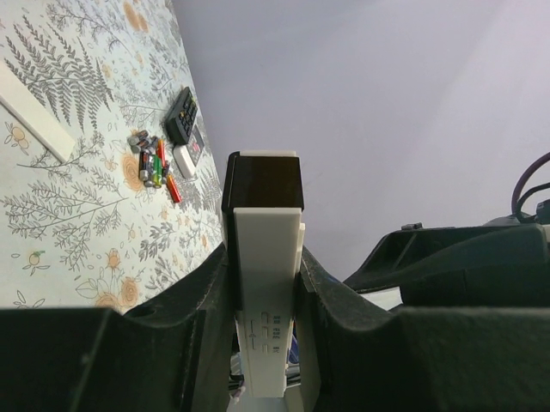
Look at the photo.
Prompt: Please report the distance between the lens and the surface at x=330, y=206. Answer in centimeters. Tell me briefly.
Response: Depth: 79.8 centimeters.

Prompt: Please compare the surface at x=330, y=392 and the surface at x=221, y=251 and say which is nearer to the camera. Answer in a sentence.
Response: I'd say the surface at x=330, y=392.

Prompt: Could you estimate how far the surface at x=270, y=195 is from the camera? Answer in centimeters. Tell me briefly.
Response: About 9.4 centimeters from the camera.

Prompt: Estimate the camera's range to the surface at x=244, y=166. Answer in centimeters. Tell me briefly.
Response: Close to 10.2 centimeters.

Prompt: Can you tell if the surface at x=110, y=128 is closer to the camera than the surface at x=273, y=245? Answer yes or no.
Response: No

